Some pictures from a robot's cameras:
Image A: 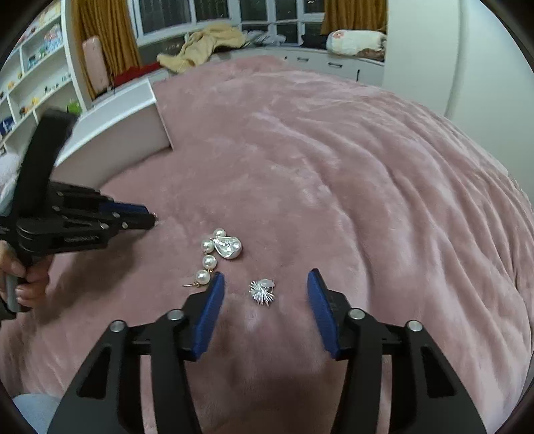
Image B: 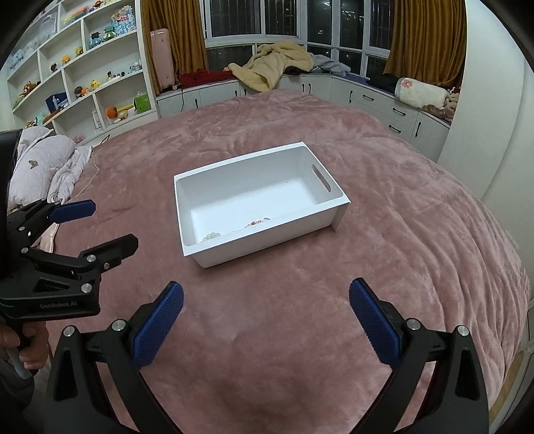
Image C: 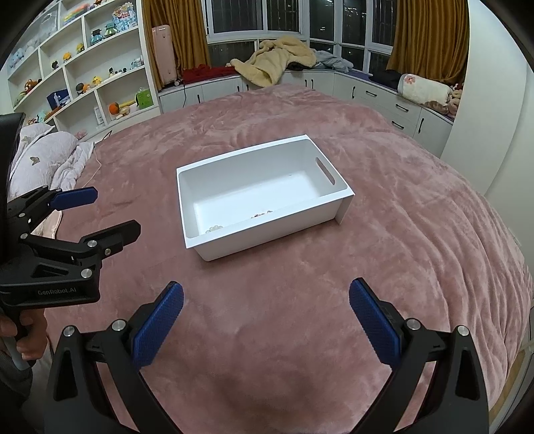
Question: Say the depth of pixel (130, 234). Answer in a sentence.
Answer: The depth is 13.2 cm.

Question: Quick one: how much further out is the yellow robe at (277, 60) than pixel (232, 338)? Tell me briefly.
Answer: 120.9 cm, approximately.

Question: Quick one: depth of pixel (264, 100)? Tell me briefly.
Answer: Looks like 92.1 cm.

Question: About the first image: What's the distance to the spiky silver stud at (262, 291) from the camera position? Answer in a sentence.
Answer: Its depth is about 14.1 cm.

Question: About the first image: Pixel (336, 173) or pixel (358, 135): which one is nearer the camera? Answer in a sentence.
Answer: Pixel (336, 173) is in front.

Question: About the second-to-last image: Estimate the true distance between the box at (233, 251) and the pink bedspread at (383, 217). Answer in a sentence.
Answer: It's about 34.2 cm.

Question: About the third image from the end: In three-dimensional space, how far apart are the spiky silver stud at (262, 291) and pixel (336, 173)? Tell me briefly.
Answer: 15.2 cm

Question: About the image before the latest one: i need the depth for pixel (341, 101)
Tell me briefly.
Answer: Approximately 177.6 cm.

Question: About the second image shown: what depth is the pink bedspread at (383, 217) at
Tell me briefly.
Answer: Maybe 42.2 cm.

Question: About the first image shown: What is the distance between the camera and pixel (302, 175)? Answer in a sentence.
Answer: It's 21.7 cm away.

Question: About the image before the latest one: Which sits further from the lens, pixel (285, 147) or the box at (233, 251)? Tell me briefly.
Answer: Probably pixel (285, 147).

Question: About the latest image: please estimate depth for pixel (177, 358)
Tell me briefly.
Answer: Somewhere near 25.2 cm.

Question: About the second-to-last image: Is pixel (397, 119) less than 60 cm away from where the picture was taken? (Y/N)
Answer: N

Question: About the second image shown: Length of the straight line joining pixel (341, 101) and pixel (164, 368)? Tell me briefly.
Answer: Around 234.6 cm.

